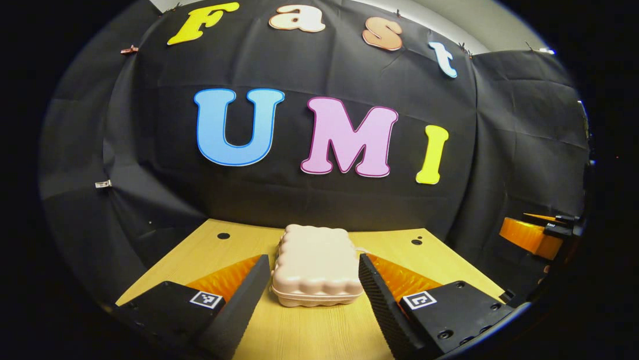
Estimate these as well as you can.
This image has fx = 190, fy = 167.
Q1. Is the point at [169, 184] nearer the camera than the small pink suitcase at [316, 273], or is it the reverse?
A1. the small pink suitcase at [316, 273]

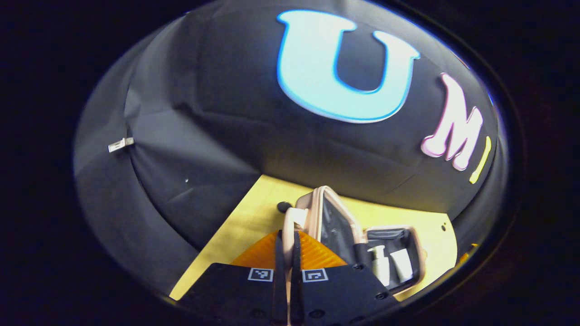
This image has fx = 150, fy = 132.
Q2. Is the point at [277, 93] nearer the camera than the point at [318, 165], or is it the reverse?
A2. the point at [277, 93]

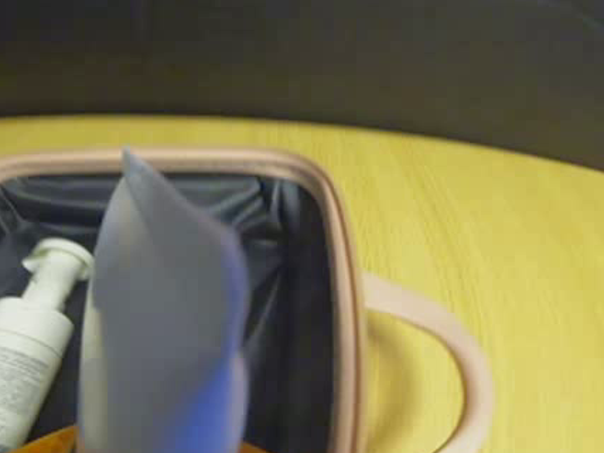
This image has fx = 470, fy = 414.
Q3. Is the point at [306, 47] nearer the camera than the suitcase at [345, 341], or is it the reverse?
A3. the suitcase at [345, 341]

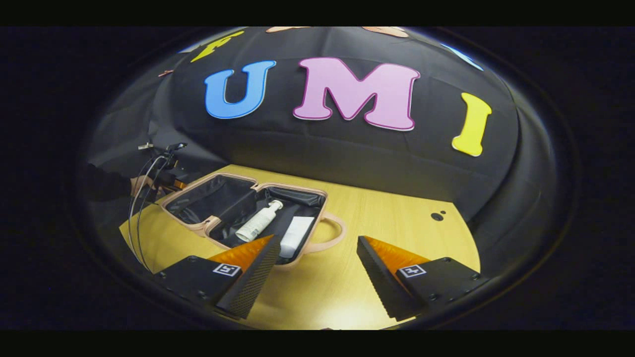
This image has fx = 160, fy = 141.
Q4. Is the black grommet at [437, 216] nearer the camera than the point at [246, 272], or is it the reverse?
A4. the point at [246, 272]

